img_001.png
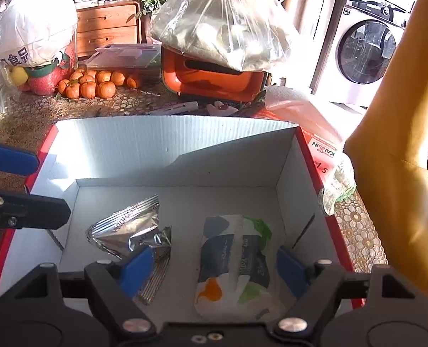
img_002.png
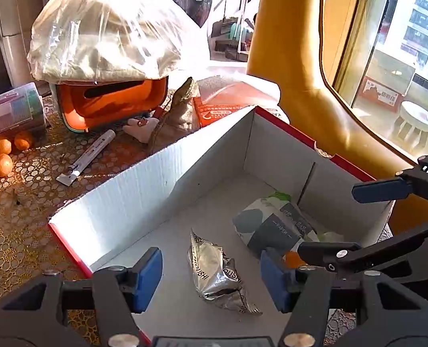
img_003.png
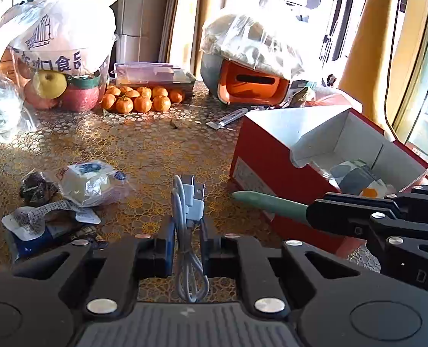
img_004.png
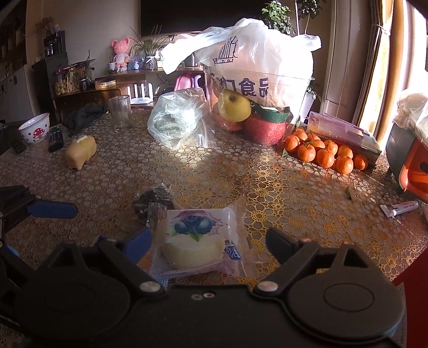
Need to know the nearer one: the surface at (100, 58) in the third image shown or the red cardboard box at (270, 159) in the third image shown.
The red cardboard box at (270, 159) in the third image shown
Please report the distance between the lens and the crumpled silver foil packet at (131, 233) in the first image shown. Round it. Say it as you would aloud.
Nine inches
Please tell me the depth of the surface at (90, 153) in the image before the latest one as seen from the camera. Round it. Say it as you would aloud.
Seventeen inches
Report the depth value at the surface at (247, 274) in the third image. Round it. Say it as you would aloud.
Three inches
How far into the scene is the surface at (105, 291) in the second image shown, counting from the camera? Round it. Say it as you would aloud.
Three inches
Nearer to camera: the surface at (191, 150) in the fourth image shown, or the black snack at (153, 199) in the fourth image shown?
The black snack at (153, 199) in the fourth image shown
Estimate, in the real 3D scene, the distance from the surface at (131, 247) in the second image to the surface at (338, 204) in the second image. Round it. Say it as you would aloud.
Ten inches
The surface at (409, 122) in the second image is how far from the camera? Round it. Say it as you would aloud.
Sixty-five inches
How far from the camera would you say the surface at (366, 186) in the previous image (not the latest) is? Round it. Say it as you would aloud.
Seventeen inches
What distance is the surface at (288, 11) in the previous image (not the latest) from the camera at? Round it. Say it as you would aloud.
Twenty-one inches
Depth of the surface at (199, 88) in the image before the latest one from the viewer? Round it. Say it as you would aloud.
Twenty-nine inches
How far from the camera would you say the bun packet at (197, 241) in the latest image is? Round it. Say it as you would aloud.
Six inches
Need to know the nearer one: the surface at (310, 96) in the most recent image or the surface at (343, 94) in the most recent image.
The surface at (343, 94) in the most recent image
